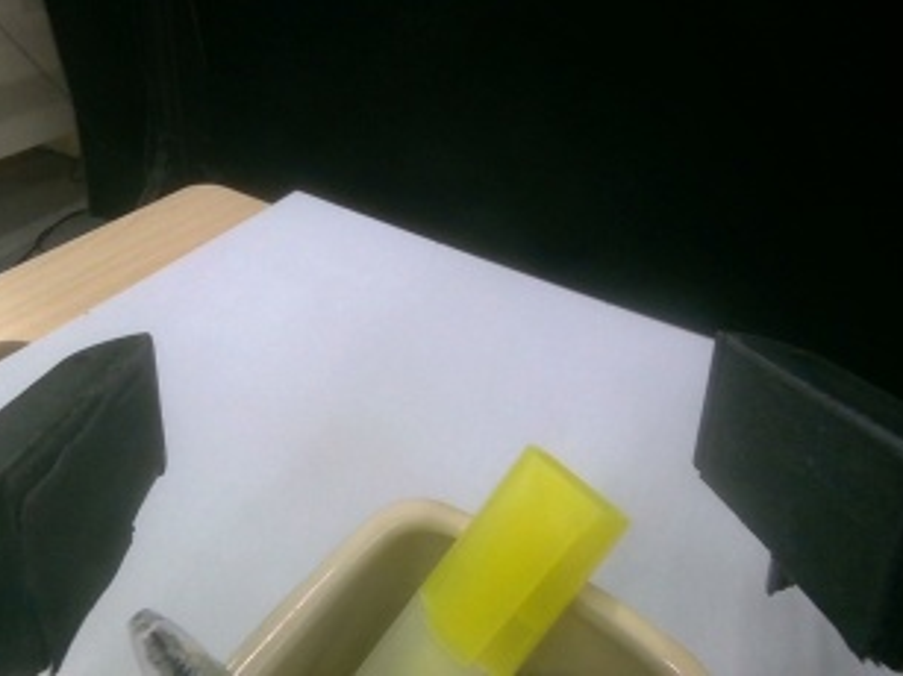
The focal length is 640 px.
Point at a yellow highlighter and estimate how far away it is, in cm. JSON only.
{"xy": [516, 568], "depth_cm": 12.2}
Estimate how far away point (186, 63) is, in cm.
124.5
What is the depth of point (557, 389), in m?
0.342
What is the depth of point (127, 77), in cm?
128.5
